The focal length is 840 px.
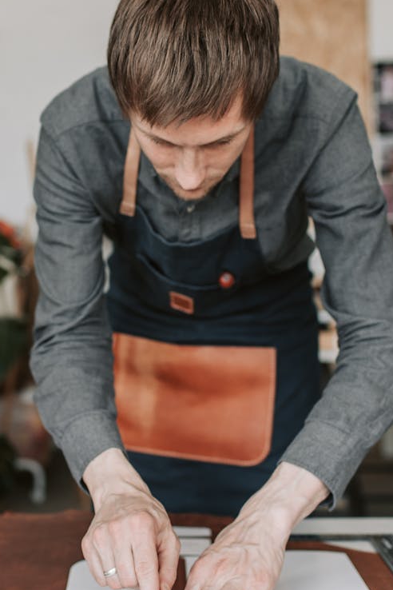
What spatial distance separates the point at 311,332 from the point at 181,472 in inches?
13.5

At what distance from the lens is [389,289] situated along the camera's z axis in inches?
46.4

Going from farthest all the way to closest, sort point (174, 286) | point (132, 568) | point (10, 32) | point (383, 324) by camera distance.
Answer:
point (10, 32) > point (174, 286) > point (383, 324) > point (132, 568)

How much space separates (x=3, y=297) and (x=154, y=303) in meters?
2.65

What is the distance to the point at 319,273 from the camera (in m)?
3.39

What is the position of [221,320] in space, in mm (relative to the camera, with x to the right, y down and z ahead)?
(43, 43, 1422)

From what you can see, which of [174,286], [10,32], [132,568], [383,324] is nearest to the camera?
[132,568]

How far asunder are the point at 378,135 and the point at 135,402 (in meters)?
4.07

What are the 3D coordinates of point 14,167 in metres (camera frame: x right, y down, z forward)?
(-1.12, -0.79, 5.21)

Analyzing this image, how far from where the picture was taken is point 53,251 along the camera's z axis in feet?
4.03

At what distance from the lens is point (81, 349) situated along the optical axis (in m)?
1.21

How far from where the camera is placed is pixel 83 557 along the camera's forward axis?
1162mm

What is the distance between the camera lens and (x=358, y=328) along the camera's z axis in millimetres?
1168

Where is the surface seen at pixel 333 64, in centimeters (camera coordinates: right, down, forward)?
(83, -139, 512)

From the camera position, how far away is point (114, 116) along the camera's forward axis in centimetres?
125

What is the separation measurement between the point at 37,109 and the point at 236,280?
4.20 m

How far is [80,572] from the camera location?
1107mm

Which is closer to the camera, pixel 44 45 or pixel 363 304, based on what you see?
pixel 363 304

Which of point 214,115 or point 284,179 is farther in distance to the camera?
point 284,179

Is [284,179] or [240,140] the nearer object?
[240,140]

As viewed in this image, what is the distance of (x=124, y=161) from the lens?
4.17 ft

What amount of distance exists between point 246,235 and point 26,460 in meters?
2.81

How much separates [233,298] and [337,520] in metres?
0.40
